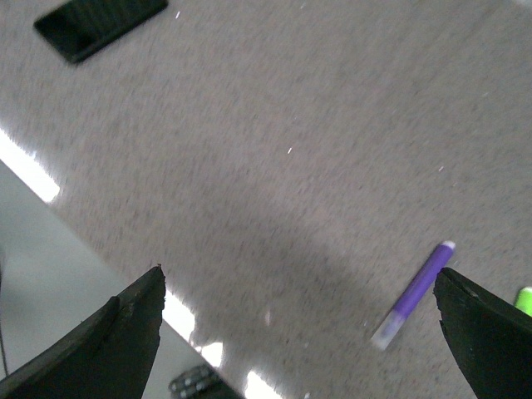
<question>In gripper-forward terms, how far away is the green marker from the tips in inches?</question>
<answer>6.6 inches</answer>
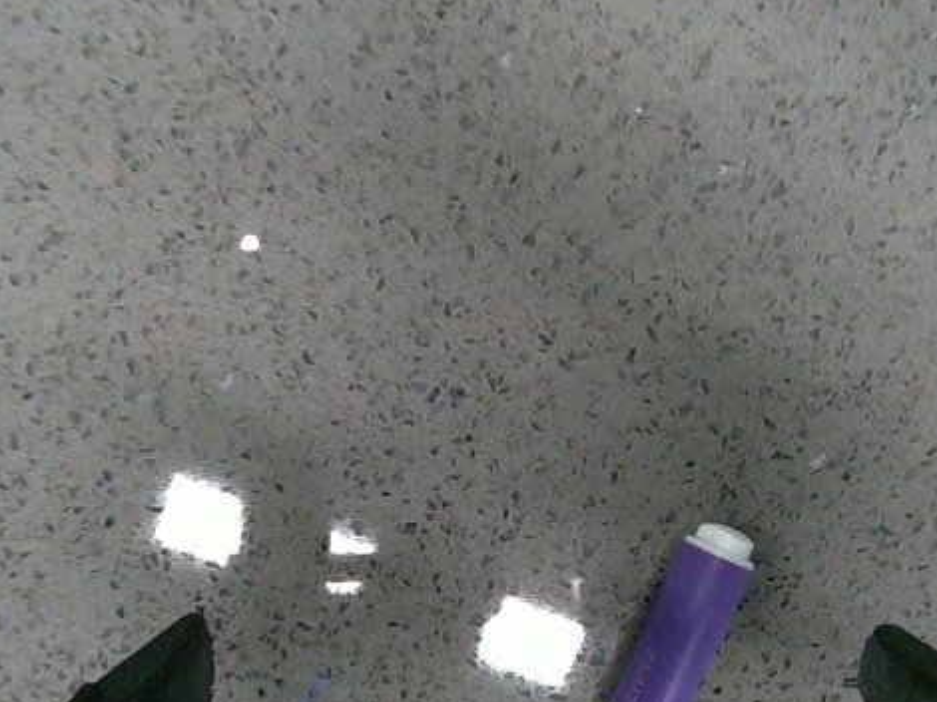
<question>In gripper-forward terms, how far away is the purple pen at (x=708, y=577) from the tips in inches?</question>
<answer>1.9 inches</answer>
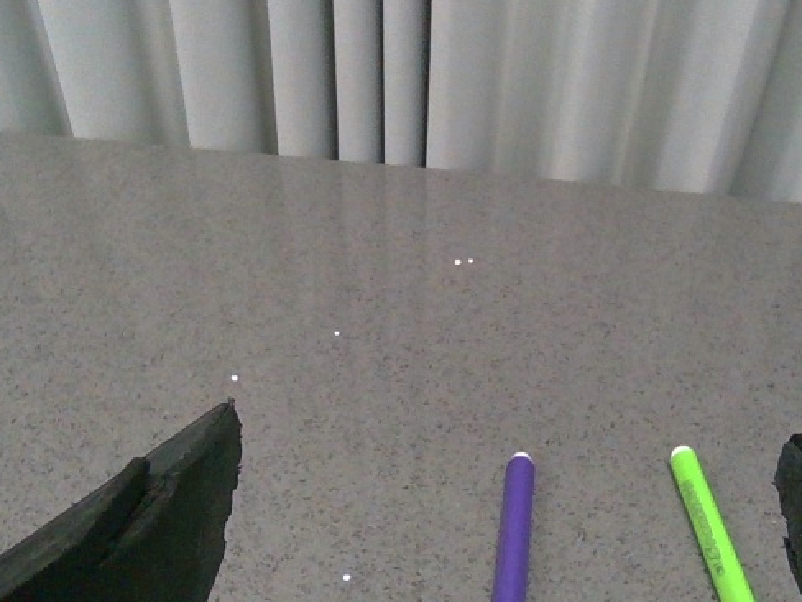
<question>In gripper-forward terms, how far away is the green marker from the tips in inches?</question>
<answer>4.8 inches</answer>
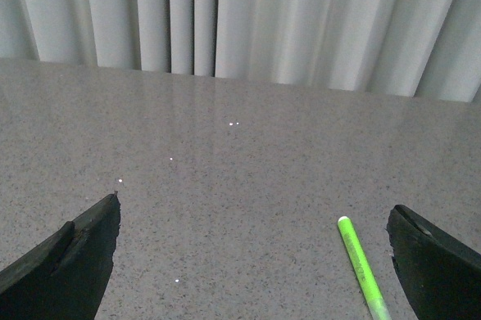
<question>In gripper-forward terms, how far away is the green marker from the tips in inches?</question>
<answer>3.6 inches</answer>
